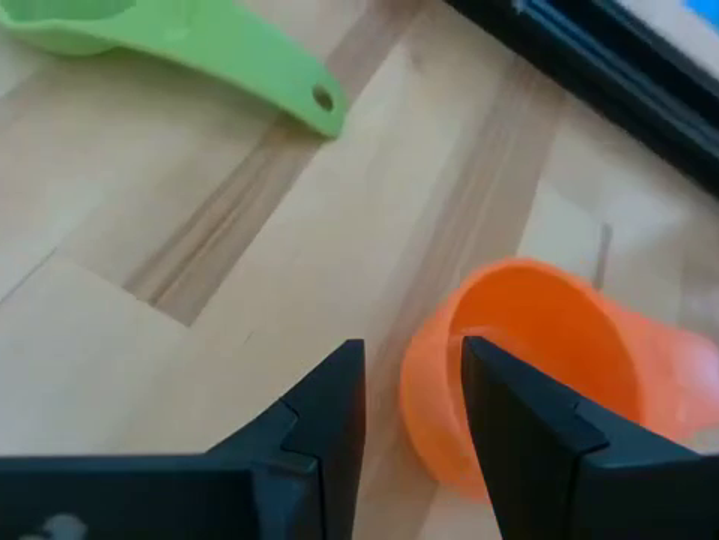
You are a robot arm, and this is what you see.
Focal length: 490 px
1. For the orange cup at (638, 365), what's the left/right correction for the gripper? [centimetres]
7.3 centimetres to the right or so.
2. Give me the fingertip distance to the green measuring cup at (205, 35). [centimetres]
Around 13.4 centimetres to the green measuring cup at (205, 35).
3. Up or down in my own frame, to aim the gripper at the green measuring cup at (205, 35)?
To aim directly at the green measuring cup at (205, 35), the end effector must shift, in its own frame, up.
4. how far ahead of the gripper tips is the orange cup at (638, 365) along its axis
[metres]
0.034 metres from the fingertips.
